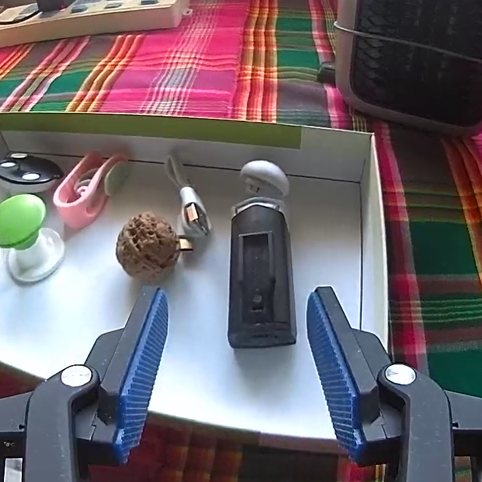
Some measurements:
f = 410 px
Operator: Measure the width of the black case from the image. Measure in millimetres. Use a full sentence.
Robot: From the image, the width of the black case is estimated at 25 mm.
